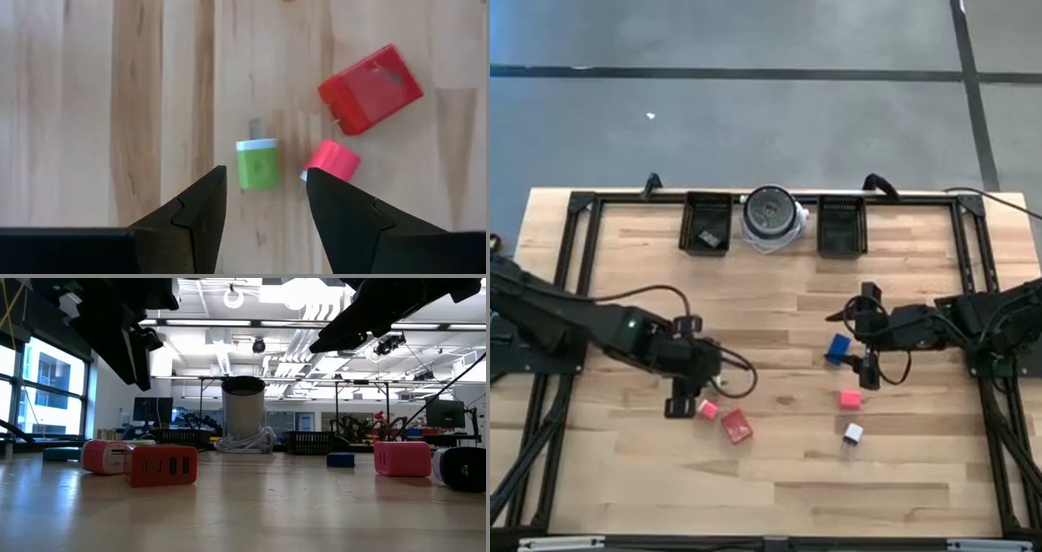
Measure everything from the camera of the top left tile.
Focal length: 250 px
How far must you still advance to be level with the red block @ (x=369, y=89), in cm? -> It's 7.9cm.
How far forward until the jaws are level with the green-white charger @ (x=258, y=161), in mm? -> 58mm in the pointing direction.
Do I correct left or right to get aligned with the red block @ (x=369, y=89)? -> I'm going with right.
